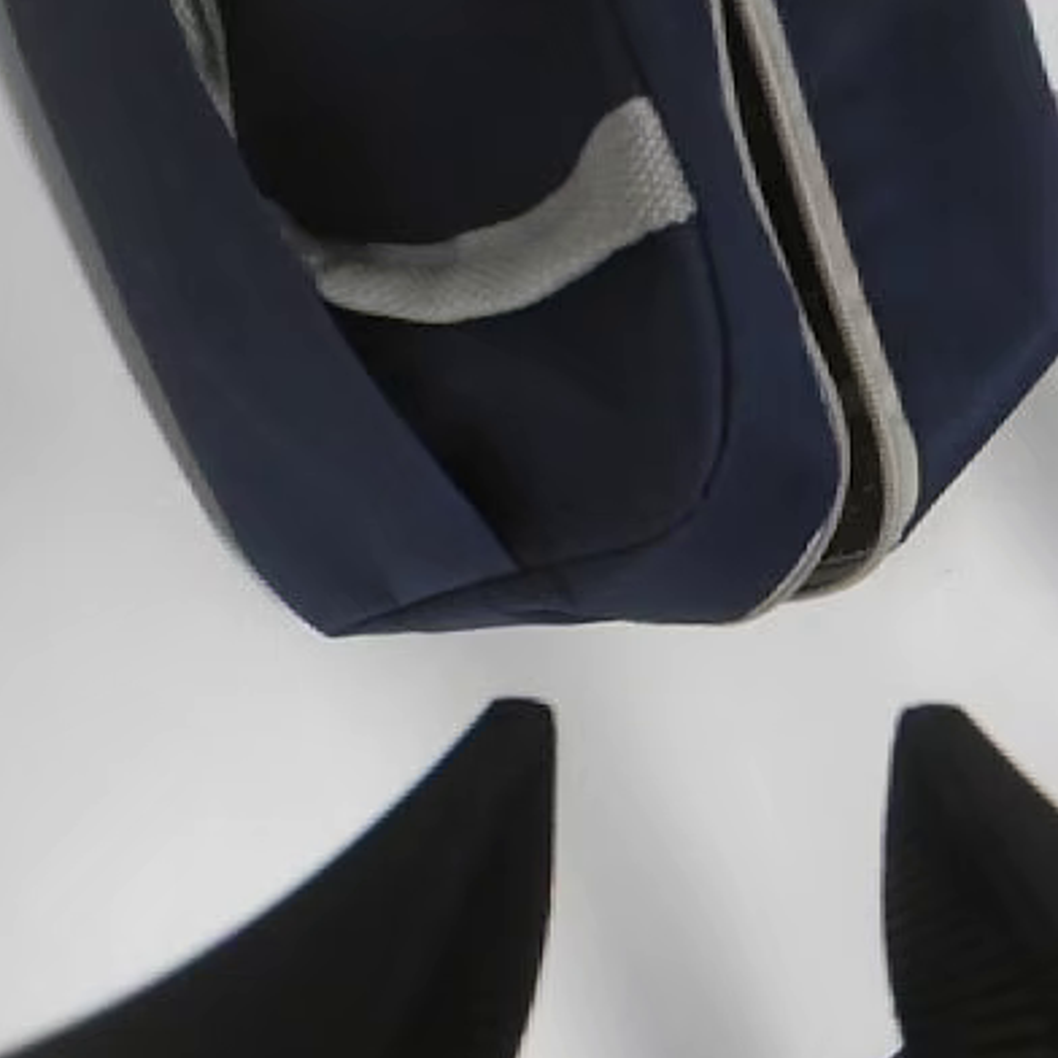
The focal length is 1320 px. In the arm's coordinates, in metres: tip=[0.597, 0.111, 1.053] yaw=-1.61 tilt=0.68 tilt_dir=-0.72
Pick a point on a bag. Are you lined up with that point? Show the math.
Bag: at (589, 257)
Going straight down, the gripper lands at: (245, 738)
Offset right in the image: about 0.012 m
Offset up in the image: about 0.079 m
Image right, in the arm's axes = (cos(yaw), sin(yaw)) = (cos(-1.61), sin(-1.61)) = (-0.039, -0.999)
Image up, in the arm's axes = (-sin(yaw), cos(yaw)) = (0.999, -0.039)
Move = offset right * image right + offset up * image up = 0.012 * (-0.039, -0.999) + 0.079 * (0.999, -0.039) = (0.078, -0.015) m
Target = tip + move = (0.597, 0.111) + (0.078, -0.015) = (0.675, 0.096) m
Distance to move = sqrt(0.078^2 + (-0.015)^2) = 0.079 m
Lined up (within 0.02 m)? 0.079 >= 0.02, so no
